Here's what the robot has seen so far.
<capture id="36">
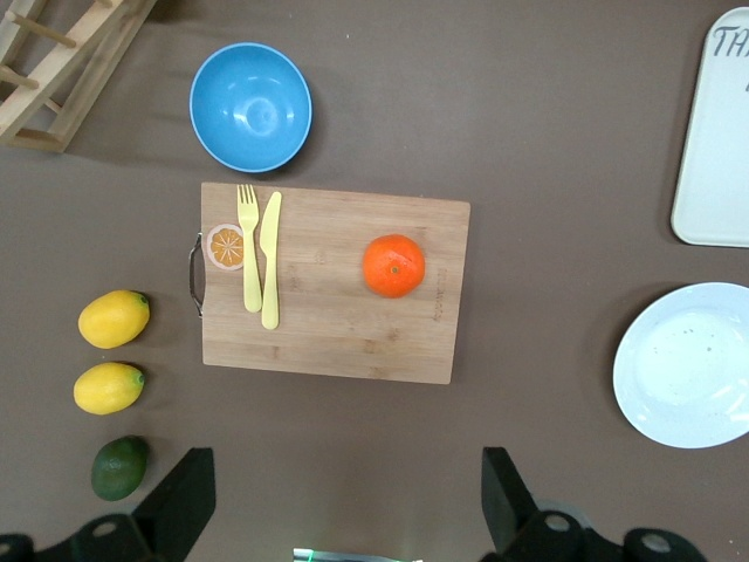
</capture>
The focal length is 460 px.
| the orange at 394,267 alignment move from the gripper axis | right 28 millimeters, up 52 millimeters |
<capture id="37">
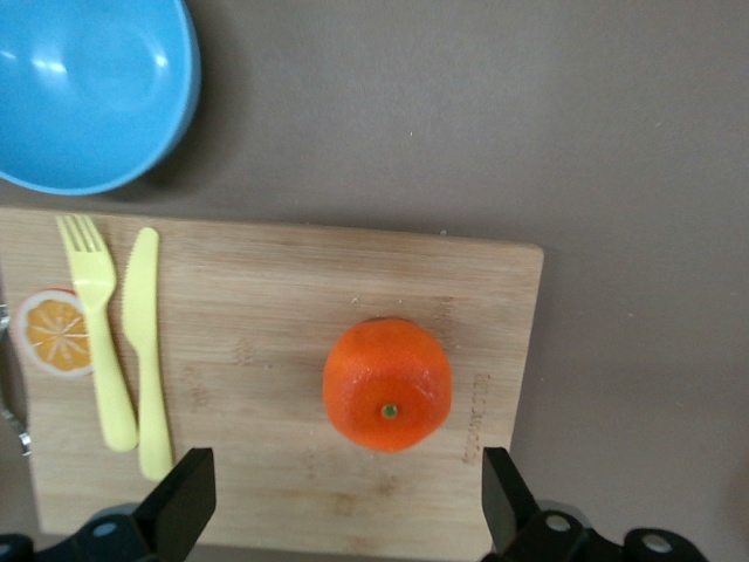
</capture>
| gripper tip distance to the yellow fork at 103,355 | 202 millimeters |
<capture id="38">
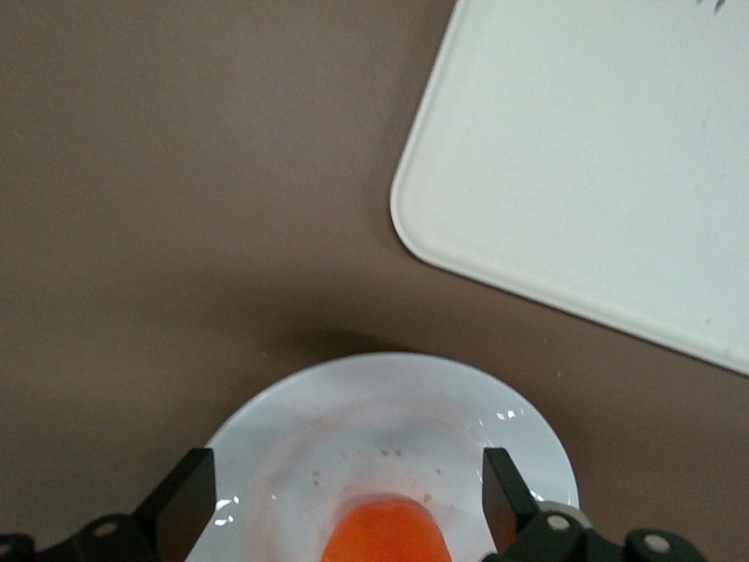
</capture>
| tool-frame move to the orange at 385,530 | right 14 millimeters, down 77 millimeters, forward 74 millimeters |
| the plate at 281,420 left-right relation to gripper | left |
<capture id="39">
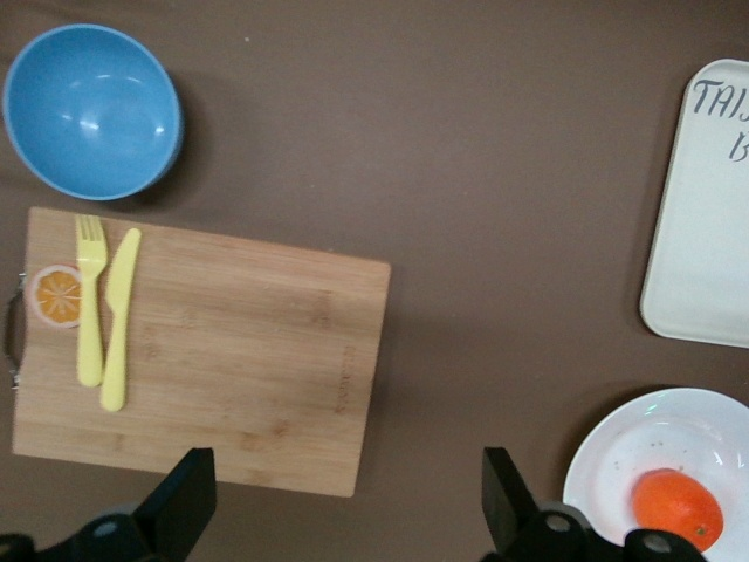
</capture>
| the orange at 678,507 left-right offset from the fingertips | right 294 millimeters |
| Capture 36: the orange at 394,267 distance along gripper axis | 353 millimeters |
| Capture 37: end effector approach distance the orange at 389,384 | 69 millimeters |
